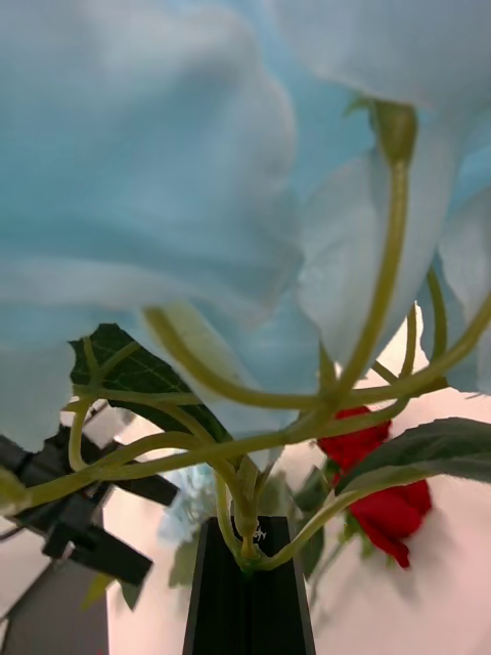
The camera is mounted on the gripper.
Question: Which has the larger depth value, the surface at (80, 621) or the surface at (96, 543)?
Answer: the surface at (80, 621)

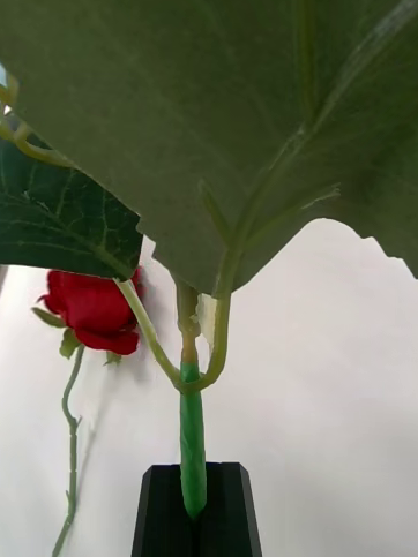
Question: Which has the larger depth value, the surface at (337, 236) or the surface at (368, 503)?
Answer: the surface at (337, 236)

